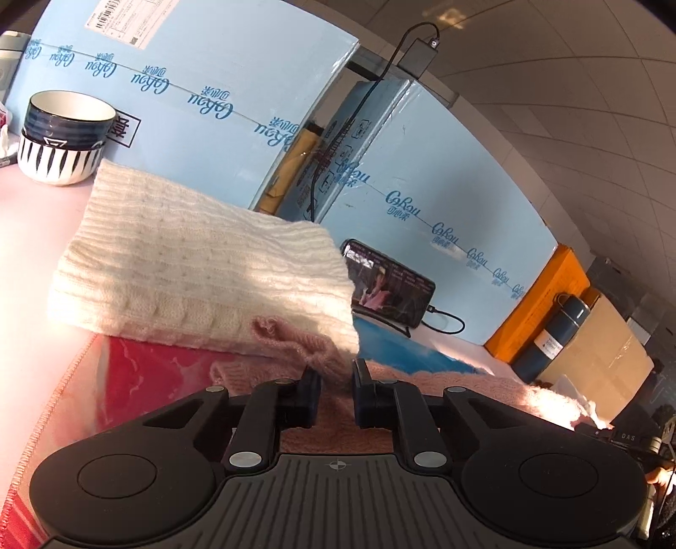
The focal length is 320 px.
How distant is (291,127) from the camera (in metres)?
0.288

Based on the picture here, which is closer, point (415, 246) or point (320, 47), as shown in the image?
point (320, 47)

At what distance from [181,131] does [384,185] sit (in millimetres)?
236

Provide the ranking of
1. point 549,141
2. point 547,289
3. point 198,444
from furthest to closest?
point 549,141, point 547,289, point 198,444

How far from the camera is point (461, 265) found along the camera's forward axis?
1.482ft

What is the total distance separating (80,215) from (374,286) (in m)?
0.339

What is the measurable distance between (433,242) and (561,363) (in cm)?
51.1

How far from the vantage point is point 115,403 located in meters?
0.115

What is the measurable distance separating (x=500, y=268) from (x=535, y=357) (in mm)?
250

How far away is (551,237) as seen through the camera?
1.654 feet

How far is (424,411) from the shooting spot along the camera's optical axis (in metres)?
0.082

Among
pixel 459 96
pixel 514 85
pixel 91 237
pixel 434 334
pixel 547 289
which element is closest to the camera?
pixel 91 237

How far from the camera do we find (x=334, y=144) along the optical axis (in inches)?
15.02

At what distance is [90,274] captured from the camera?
0.129 m

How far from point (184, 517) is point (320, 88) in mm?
338

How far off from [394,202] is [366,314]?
0.139m

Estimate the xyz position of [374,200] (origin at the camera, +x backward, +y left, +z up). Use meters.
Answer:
(-0.354, -0.041, 0.105)

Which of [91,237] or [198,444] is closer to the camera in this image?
[198,444]

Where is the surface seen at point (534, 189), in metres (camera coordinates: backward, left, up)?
(-4.099, -3.062, 1.596)

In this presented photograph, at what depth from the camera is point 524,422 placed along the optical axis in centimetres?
7.3

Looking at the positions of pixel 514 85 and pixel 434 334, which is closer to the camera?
pixel 434 334

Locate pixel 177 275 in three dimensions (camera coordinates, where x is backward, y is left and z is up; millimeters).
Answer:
(-180, 102, 10)

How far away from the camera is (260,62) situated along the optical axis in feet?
0.824
